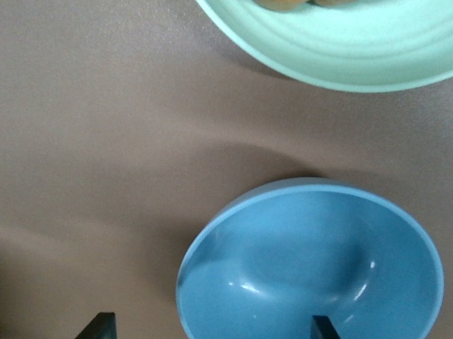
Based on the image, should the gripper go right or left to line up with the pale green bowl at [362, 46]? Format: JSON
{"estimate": "right"}

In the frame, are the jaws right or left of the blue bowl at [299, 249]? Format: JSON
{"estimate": "left"}

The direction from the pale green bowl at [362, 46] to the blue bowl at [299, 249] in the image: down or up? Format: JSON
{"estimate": "down"}

